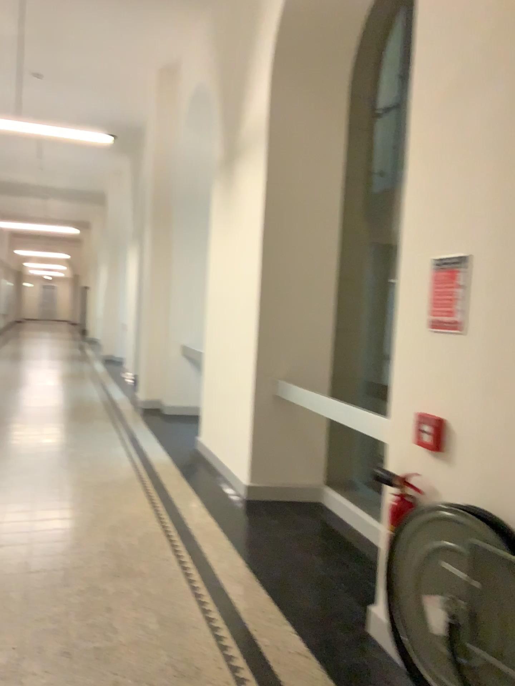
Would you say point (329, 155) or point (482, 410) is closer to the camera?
point (482, 410)

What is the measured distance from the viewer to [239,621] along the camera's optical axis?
2721mm

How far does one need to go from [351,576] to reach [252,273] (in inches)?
90.3

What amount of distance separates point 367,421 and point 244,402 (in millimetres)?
1615

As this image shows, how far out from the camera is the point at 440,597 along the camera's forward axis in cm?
201

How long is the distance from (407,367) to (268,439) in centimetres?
217

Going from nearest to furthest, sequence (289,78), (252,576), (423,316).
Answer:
1. (423,316)
2. (252,576)
3. (289,78)

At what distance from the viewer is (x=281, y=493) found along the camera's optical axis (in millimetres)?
4555

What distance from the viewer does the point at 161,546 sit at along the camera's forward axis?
3.55m

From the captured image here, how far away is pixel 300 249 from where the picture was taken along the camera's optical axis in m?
4.43

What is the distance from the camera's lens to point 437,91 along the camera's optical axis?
2.39m

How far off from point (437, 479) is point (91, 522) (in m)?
2.51

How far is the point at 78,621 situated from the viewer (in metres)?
2.68

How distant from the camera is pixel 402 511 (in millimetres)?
2365

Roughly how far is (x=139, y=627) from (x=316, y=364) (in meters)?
2.37

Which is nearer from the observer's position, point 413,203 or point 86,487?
point 413,203

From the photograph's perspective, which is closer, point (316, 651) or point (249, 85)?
point (316, 651)

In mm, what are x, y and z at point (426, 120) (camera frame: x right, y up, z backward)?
(708, 930, -2424)

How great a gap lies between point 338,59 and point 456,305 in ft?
9.34

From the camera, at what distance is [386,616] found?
2.31 meters

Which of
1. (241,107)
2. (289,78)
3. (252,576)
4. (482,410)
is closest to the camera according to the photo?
(482,410)

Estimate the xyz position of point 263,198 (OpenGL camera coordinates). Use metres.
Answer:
(0.03, 1.09, -4.40)

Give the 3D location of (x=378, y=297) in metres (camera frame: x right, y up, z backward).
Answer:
(1.00, 0.36, -4.80)
